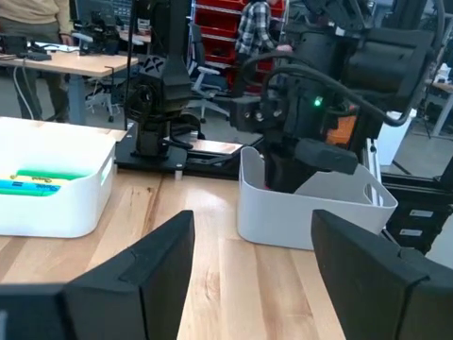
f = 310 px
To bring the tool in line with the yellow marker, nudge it left.
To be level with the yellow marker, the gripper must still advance 11.2 inches.
